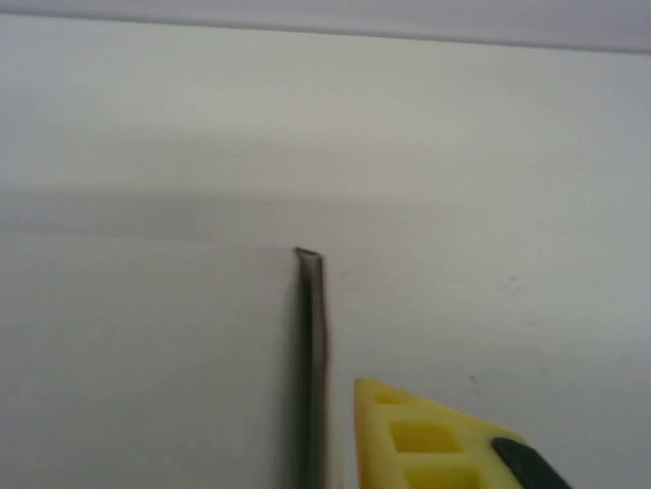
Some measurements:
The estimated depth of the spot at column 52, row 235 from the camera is 25.3 centimeters.
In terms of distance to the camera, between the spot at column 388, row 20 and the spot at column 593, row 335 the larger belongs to the spot at column 388, row 20.
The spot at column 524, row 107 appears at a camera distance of 34.1 centimeters.
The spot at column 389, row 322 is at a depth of 23.4 centimeters.
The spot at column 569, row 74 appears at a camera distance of 36.9 centimeters.
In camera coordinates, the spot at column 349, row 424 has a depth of 20.3 centimeters.
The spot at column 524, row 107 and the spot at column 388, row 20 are 16.2 centimeters apart.
